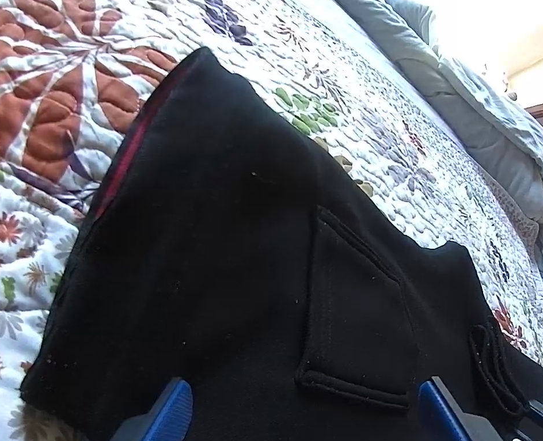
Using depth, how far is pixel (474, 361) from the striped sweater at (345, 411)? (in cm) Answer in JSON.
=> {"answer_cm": null}
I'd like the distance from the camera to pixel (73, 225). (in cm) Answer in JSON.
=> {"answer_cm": 12.3}
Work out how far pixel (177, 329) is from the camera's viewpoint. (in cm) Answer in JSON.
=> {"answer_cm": 11.6}
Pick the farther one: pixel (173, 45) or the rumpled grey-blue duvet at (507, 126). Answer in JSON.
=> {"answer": "rumpled grey-blue duvet at (507, 126)"}
